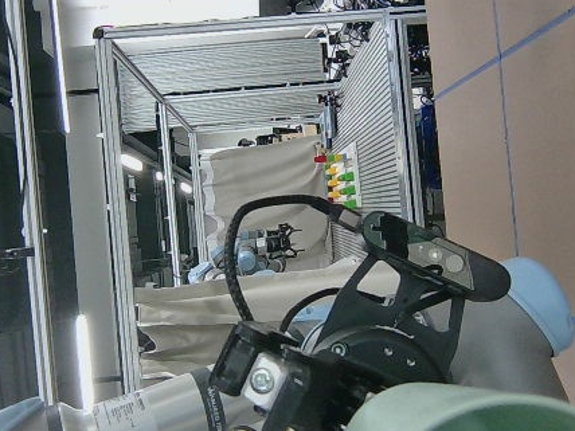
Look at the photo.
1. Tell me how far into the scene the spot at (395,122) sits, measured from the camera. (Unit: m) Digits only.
2.06
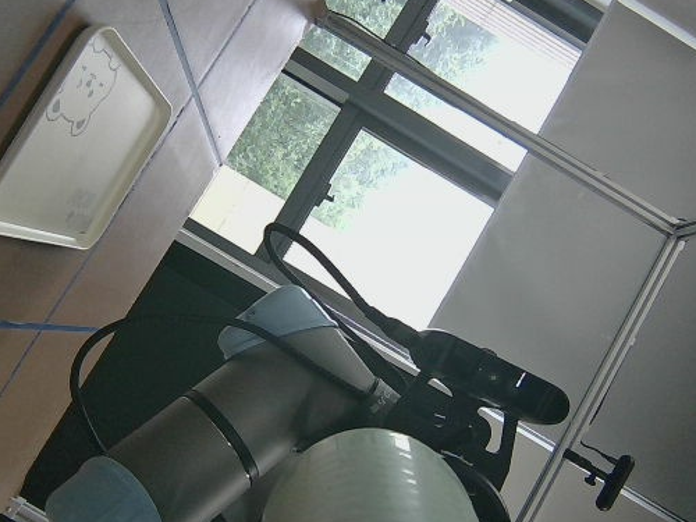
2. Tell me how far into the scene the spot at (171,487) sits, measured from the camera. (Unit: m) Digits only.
0.37
